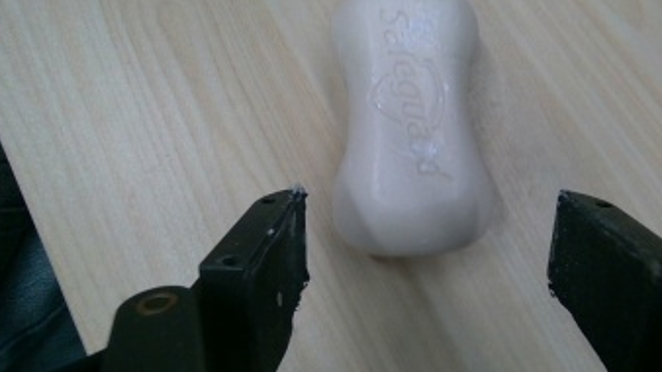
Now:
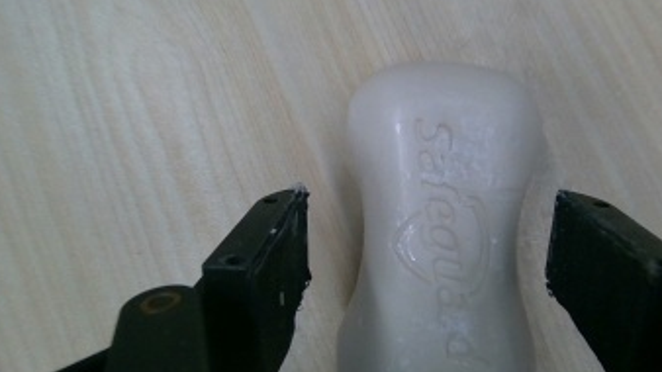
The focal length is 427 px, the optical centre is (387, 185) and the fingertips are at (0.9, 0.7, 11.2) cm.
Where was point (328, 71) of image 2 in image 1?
[312, 9]
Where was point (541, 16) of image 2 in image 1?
out of view
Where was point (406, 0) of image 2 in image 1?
out of view
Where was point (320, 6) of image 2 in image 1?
out of view
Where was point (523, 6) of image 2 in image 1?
out of view
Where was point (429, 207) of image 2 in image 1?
[395, 68]
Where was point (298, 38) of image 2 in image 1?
out of view
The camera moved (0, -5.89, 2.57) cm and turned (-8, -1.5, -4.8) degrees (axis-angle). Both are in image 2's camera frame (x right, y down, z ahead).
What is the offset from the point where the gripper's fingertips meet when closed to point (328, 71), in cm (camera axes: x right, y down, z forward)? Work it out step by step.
Match in image 1: (312, 9)
Lens distortion: small
Without the rotation = (312, 9) rotated by (8, 1.5, 4.8) degrees = (337, -70)
Shift in y = -70 - 71 = -141 px
Pixels from centre = -70 - 185 = -255 px
Depth = (focal length * move down - pixels from centre * move ahead) / shift = (427 * (-5.89) - (-255) * 2.57) / (-141) = (-2515.03 - (-655.35)) / (-141) = -1859.68 / (-141) = 13.2 cm
Right of the camera = (x - centre x) * depth / focal length = (328 - 387) * 13.2 / 427 = -1.8 cm
Down from the camera = (y - centre y) * depth / focal length = (71 - 185) * 13.2 / 427 = -3.5 cm
From the fingertips = (right, down, depth) - fingertips = (-1.8, -3.5, 13.2) - (0.9, 0.7, 11.2) = (-2.7, -4.2, 2.0) cm
Between the fingers? no
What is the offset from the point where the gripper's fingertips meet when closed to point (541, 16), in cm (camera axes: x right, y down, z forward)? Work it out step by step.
Match in image 1: out of view, so can't triangulate
Depth: about 13.5 cm
Right of the camera = (x - centre x) * depth / focal length = (541 - 387) * 13.5 / 427 = 4.9 cm
Down from the camera = (y - centre y) * depth / focal length = (16 - 185) * 13.5 / 427 = -5.3 cm
From the fingertips = (right, down, depth) - fingertips = (4.9, -5.3, 13.5) - (0.9, 0.7, 11.2) = (4.0, -6.0, 2.3) cm
Between the fingers? no
